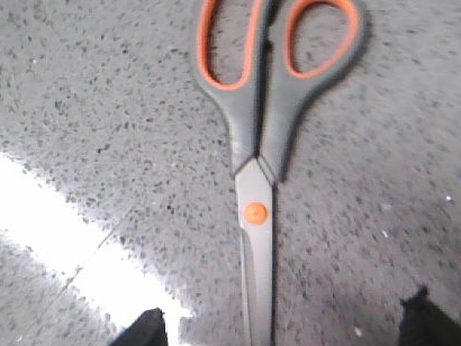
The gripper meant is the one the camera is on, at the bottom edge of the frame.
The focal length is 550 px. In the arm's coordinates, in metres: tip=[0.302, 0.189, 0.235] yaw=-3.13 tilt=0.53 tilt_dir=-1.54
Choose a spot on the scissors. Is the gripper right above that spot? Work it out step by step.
Scissors: at (260, 134)
Spot straight below the gripper: (293, 315)
Error right in the picture ≈ -0.011 m
Error up in the picture ≈ 0.078 m
Picture right, in the arm's axes = (cos(yaw), sin(yaw)) = (cos(-3.13), sin(-3.13)) = (-1.000, -0.012)
Picture up, in the arm's axes = (-sin(yaw), cos(yaw)) = (0.012, -1.000)
Move = error right × picture right + error up × picture up = -0.011 × (-1.000, -0.012) + 0.078 × (0.012, -1.000) = (0.012, -0.078) m
New position = tip + move = (0.302, 0.189) + (0.012, -0.078) = (0.314, 0.111) m
Length of the move = √(0.012² + (-0.078)²) = 0.079 m
Lined up (within 0.02 m)? 0.079 ≥ 0.02, so no
